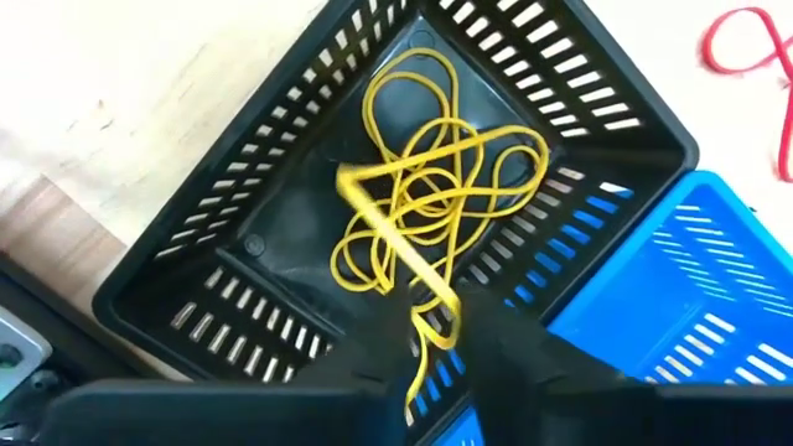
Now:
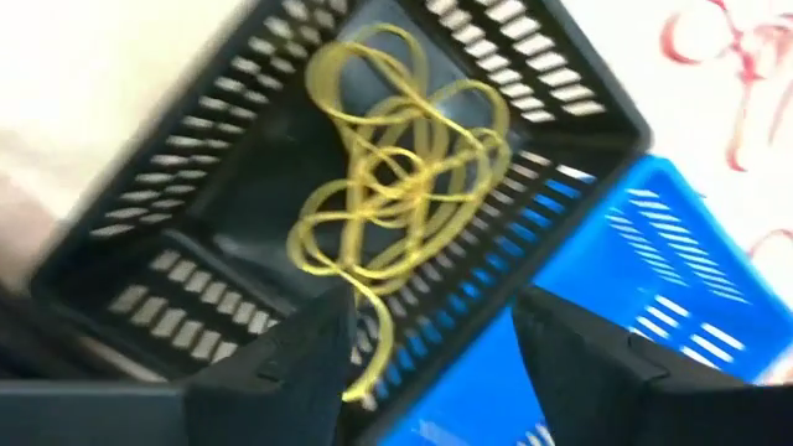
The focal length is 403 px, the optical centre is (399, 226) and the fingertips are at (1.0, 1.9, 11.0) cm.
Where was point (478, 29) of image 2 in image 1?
[514, 50]
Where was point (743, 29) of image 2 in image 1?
[787, 37]
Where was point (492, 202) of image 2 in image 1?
[529, 218]
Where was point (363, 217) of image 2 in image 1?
[402, 235]
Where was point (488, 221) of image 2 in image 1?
[525, 237]
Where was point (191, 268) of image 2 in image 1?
[239, 286]
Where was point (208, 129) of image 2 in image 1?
[257, 154]
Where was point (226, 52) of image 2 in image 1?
[281, 83]
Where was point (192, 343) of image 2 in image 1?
[243, 358]
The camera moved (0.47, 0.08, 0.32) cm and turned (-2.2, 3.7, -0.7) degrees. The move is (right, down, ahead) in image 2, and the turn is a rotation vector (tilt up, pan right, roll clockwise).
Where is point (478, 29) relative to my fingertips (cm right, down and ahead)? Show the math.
Same point in image 1: (514, 50)
Lens distortion: small
With the camera's turn undone = (514, 50) rotated by (2.2, -3.7, 0.7) degrees = (490, 36)
Shift in x = 490 - 478 = 12 px
Pixels from centre = 490 - 399 = 91 px
Depth = (focal length × move right - pixels from centre × move ahead) / shift = (403 × 0.47 - 91 × 0.32) / 12 = (189.41 - 29.12) / 12 = 160.29 / 12 = 13.4 cm
Right of the camera = (x - centre x) × depth / focal length = (478 - 399) × 13.4 / 403 = 2.6 cm
Down from the camera = (y - centre y) × depth / focal length = (29 - 226) × 13.4 / 403 = -6.6 cm
From the fingertips = (right, down, depth) - fingertips = (2.6, -6.6, 13.4) - (1.0, 1.9, 11.0) = (1.6, -8.5, 2.4) cm
Between the fingers? no
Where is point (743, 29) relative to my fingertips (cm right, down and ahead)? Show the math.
Same point in image 1: (787, 37)
Lens distortion: small
With the camera's turn undone = (787, 37) rotated by (2.2, -3.7, 0.7) degrees = (748, 34)
Shift in x = 748 - 743 = 5 px, too small to triangulate
Depth by eye ≈ 17.6 cm
Right of the camera ≈ 15.2 cm
Down from the camera ≈ -8.7 cm
From the fingertips = (right, down, depth) - fingertips = (15.2, -8.7, 17.6) - (1.0, 1.9, 11.0) = (14.2, -10.6, 6.6) cm
Between the fingers? no
